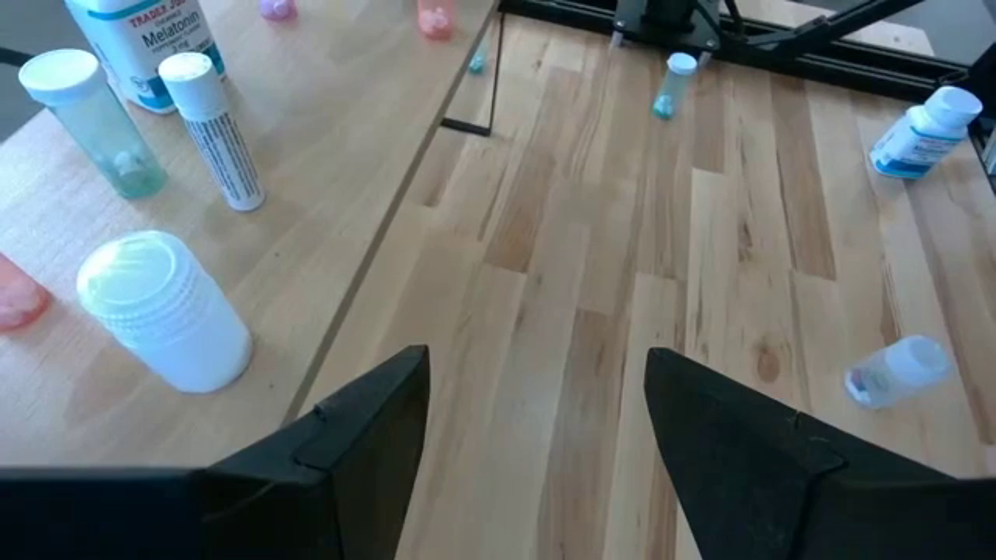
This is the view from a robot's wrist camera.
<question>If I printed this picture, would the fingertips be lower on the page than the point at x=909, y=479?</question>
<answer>no</answer>
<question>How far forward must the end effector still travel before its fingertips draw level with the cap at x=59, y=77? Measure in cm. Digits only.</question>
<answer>11.1</answer>
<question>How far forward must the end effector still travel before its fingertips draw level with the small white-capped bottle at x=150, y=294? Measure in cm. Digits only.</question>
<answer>4.1</answer>
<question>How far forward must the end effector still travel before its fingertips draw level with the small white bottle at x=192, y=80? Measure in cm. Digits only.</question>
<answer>9.8</answer>
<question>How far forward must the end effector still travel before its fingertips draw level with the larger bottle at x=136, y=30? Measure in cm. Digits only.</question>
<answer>16.6</answer>
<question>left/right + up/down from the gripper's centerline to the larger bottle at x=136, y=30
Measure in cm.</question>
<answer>18.4 left and 8.8 up</answer>
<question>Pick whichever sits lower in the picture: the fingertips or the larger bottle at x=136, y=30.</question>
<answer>the fingertips</answer>
